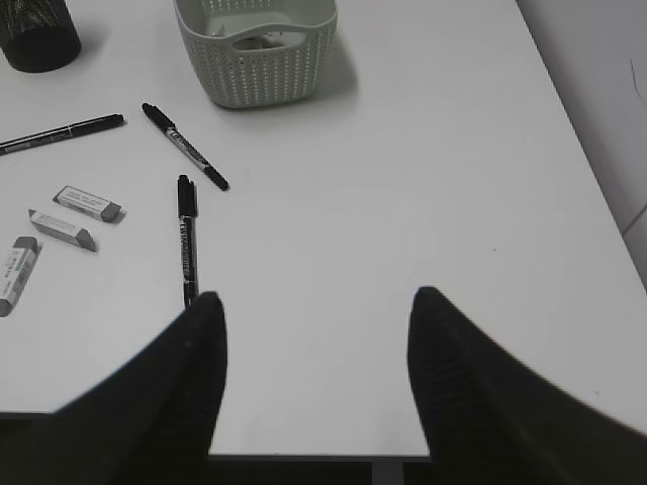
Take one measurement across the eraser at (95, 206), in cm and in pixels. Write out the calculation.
Physical size: about 5.8 cm
Opposite edges: (58, 192), (122, 217)
Size in the image = sqrt((122 - 58)^2 + (217 - 192)^2) = 69 px
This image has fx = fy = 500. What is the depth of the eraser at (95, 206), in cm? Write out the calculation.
Depth = focal length * physical size / size in the image = 500 * 5.8 / 69 = 42.0 cm
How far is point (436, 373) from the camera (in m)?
0.100
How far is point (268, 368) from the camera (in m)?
0.351
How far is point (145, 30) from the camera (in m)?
0.591
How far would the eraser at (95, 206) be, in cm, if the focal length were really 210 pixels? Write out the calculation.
Depth = focal length * physical size / size in the image = 210 * 5.8 / 69 = 17.7 cm
